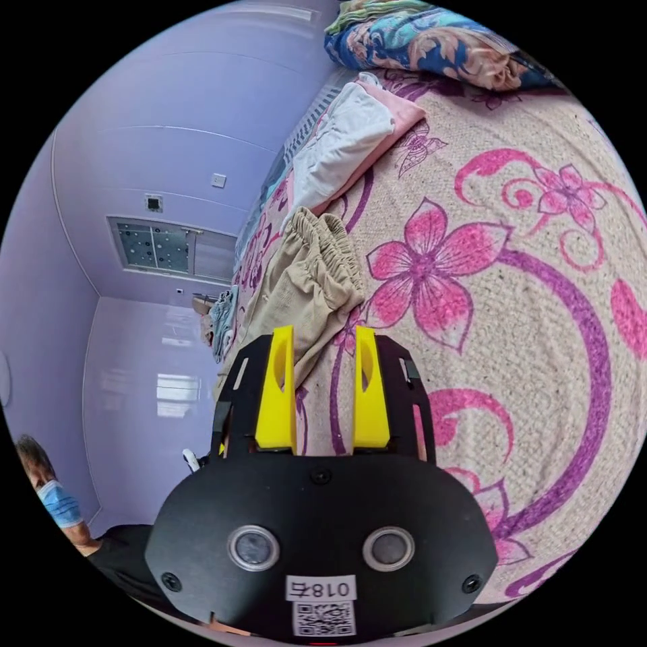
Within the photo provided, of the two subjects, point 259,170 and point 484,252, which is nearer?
point 484,252

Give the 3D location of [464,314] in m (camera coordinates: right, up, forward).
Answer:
(0.089, 0.009, 0.101)

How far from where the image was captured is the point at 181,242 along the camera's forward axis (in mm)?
1379

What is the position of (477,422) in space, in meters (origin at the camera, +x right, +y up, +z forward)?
(0.091, -0.055, 0.082)

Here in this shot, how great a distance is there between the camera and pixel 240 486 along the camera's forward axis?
0.040 metres

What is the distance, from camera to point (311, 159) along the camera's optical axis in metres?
0.317

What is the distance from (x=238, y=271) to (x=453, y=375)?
1203 millimetres

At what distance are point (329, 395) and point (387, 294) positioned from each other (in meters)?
0.126

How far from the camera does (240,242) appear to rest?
1236 millimetres

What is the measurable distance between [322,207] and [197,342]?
2.893 meters

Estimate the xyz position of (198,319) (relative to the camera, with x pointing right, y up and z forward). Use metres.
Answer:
(-1.905, 0.132, 2.527)

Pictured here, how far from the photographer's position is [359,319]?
0.183 m

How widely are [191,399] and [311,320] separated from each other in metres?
2.834

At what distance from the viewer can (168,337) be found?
220.1 cm

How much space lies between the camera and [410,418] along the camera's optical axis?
0.065 m

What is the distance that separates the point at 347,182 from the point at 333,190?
0.84 inches

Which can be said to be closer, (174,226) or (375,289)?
(375,289)

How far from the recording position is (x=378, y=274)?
6.64 inches

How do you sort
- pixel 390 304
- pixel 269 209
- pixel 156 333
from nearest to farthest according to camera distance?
pixel 390 304
pixel 269 209
pixel 156 333

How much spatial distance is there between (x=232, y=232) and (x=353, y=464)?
1813mm

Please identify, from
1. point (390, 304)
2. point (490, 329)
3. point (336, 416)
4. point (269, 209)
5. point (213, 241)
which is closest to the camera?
point (490, 329)

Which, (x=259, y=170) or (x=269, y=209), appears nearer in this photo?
(x=269, y=209)

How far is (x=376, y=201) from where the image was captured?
185mm
